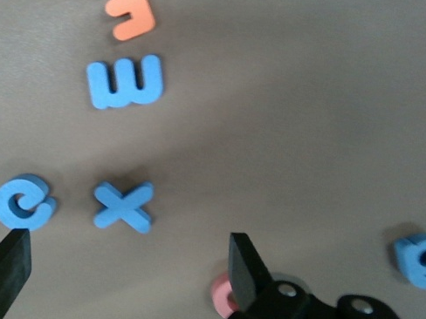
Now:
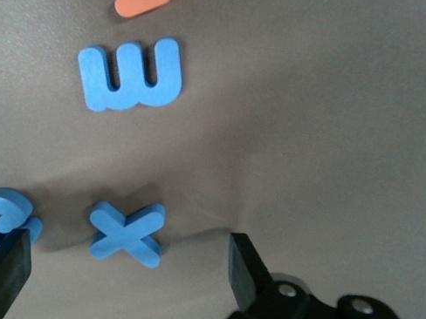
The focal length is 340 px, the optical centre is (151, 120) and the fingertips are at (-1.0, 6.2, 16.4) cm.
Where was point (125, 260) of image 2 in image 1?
[123, 228]
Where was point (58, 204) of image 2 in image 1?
[70, 184]
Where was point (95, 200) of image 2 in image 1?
[99, 180]
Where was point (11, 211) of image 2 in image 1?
[33, 190]
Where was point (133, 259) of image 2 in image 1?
[129, 226]
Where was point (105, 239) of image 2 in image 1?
[106, 210]
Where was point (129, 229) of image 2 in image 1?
[125, 201]
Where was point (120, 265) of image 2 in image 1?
[119, 232]
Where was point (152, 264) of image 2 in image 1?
[144, 230]
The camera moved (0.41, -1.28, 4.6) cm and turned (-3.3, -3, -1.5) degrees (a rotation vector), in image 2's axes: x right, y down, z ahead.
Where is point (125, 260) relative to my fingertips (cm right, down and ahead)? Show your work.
Same point in image 1: (123, 228)
Lens distortion: small
With the camera's turn undone = (123, 228) rotated by (3.3, 3, 1.5) degrees = (139, 206)
Disparity in y = 206 - 260 = -54 px
Pixels from centre = 206 - 120 = 86 px
Depth = (focal length · move down - pixels from centre · move ahead) / disparity = (340 · (-1.28) - 86 · 4.6) / (-54) = (-435.2 - 395.6) / (-54) = -830.8 / (-54) = 15.4 cm
Right of the camera = (x - centre x) · depth / focal length = (125 - 151) · 15.4 / 340 = -1.2 cm
Down from the camera = (y - centre y) · depth / focal length = (260 - 120) · 15.4 / 340 = 6.3 cm
Offset = (right, down, depth) - fingertips = (-1.2, 6.3, 15.4) - (-1.0, 6.2, 16.4) = (-0.2, 0.1, -1.0) cm
Between the fingers? yes
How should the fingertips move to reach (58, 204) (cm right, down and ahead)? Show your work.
Same point in image 1: (70, 184)
Lens distortion: small
With the camera's turn undone = (70, 184) rotated by (3.3, 3, 1.5) degrees = (88, 161)
Disparity in y = 161 - 204 = -43 px
Pixels from centre = 161 - 120 = 41 px
Depth = (focal length · move down - pixels from centre · move ahead) / disparity = (340 · (-1.28) - 41 · 4.6) / (-43) = (-435.2 - 188.6) / (-43) = -623.8 / (-43) = 14.5 cm
Right of the camera = (x - centre x) · depth / focal length = (58 - 151) · 14.5 / 340 = -4.0 cm
Down from the camera = (y - centre y) · depth / focal length = (204 - 120) · 14.5 / 340 = 3.6 cm
Offset = (right, down, depth) - fingertips = (-4.0, 3.6, 14.5) - (-1.0, 6.2, 16.4) = (-3.0, -2.6, -1.9) cm
Between the fingers? no
